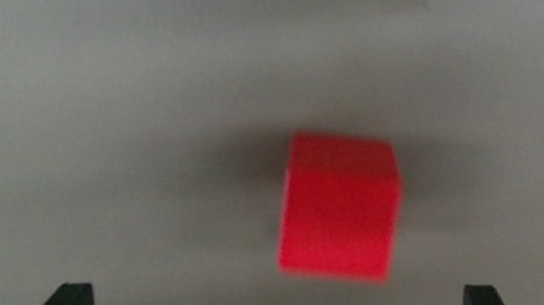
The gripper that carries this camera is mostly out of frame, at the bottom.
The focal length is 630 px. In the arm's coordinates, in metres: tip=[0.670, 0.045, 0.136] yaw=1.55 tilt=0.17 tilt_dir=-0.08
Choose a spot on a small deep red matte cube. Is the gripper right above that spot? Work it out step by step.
Small deep red matte cube: at (341, 205)
Spot straight below the gripper: (301, 114)
Gap right in the image ≈ 0.017 m
Gap up in the image ≈ -0.024 m
Image right, in the arm's axes = (cos(yaw), sin(yaw)) = (cos(1.55), sin(1.55)) = (0.021, 1.000)
Image up, in the arm's axes = (-sin(yaw), cos(yaw)) = (-1.000, 0.021)
Move = gap right × image right + gap up × image up = 0.017 × (0.021, 1.000) + (-0.024) × (-1.000, 0.021) = (0.024, 0.016) m
Goal = tip + move = (0.670, 0.045) + (0.024, 0.016) = (0.694, 0.061) m
Length of the move = √(0.024² + 0.016²) = 0.029 m
Lined up (within 0.02 m)? 0.029 ≥ 0.02, so no
